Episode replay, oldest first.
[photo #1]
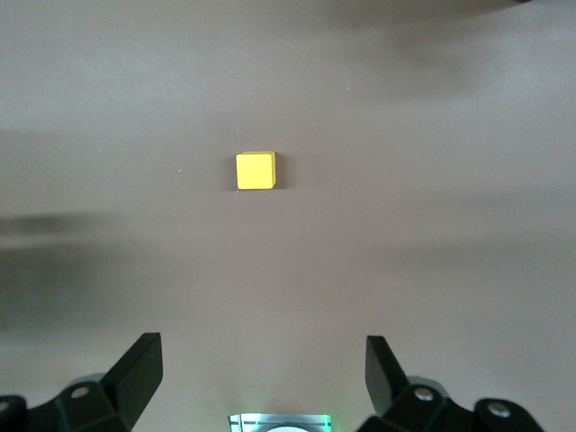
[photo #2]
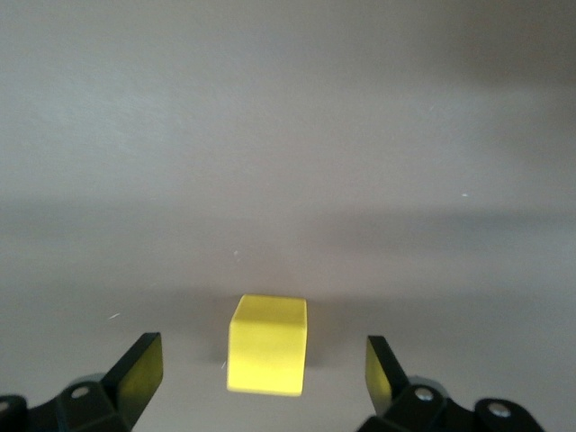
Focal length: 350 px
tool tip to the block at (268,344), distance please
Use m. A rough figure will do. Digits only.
0.06
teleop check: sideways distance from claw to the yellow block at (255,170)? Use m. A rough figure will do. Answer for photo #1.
left by 0.04
